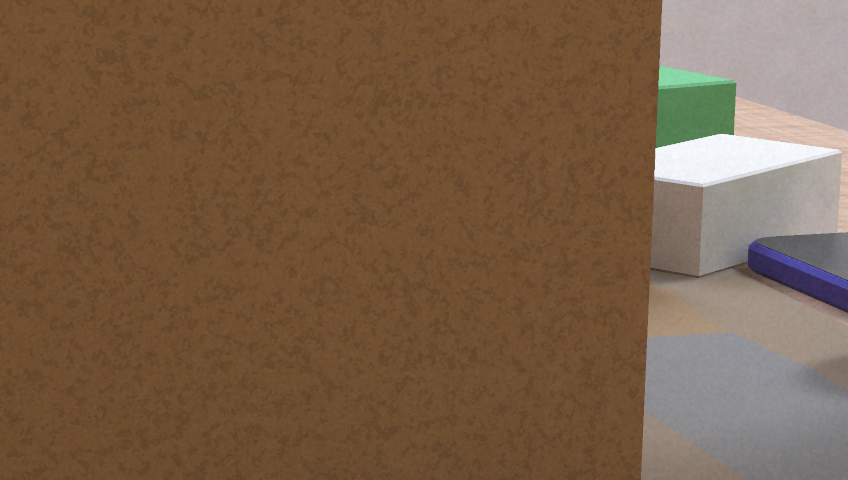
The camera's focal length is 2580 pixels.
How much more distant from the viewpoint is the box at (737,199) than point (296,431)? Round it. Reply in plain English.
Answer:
My estimate is 30cm.
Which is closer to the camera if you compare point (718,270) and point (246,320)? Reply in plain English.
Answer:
Looks like point (246,320).
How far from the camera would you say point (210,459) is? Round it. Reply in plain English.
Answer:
Somewhere near 40cm.
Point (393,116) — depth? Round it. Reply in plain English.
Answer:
The depth is 40cm.
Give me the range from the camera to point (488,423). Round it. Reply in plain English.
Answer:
Close to 41cm.
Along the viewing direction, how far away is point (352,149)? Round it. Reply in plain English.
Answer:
About 40cm.
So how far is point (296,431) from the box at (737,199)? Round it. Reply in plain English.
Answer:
It's about 32cm.
